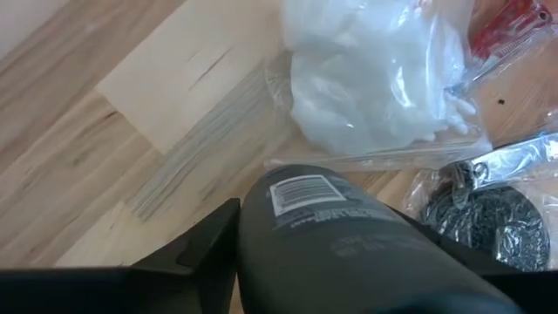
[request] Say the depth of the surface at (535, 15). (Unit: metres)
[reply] Estimated at 0.148 metres.
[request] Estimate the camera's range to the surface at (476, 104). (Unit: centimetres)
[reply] Roughly 14.7 centimetres.
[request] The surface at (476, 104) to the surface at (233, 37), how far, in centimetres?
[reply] Looks like 13.0 centimetres.
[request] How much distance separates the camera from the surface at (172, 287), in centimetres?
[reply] About 4.8 centimetres.
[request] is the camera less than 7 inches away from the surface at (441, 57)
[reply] Yep.
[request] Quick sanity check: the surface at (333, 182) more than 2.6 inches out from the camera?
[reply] Yep.
